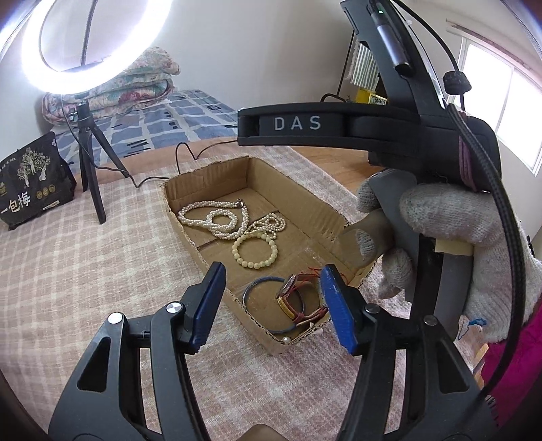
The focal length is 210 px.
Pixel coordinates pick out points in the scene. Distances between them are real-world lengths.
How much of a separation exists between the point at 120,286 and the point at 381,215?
0.280 m

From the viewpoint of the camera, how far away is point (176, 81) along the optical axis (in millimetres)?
1169

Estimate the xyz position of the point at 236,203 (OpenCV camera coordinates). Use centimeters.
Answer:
(-5.5, -1.6, 32.4)

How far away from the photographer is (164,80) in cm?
77.8

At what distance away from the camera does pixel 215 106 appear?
35.69 inches

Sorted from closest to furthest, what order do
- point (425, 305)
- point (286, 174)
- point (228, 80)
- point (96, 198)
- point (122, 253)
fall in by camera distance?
point (425, 305)
point (122, 253)
point (96, 198)
point (286, 174)
point (228, 80)

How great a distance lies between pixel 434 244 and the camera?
8.6cm

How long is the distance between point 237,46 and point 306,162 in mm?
1395

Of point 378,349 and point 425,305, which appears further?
point 425,305

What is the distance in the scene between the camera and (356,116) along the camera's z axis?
0.068m

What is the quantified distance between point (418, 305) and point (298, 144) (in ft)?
0.381

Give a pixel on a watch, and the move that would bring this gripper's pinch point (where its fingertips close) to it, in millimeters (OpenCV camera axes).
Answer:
(296, 300), offset (29, 65, 96)

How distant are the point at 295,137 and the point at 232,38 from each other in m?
1.688

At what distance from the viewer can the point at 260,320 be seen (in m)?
0.202

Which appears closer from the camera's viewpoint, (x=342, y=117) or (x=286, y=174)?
(x=342, y=117)

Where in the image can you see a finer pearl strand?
(271,222)

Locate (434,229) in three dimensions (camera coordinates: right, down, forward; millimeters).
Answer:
(63, 6, 63)

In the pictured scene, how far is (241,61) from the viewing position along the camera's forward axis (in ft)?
4.312

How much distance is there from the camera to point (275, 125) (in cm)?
8.3
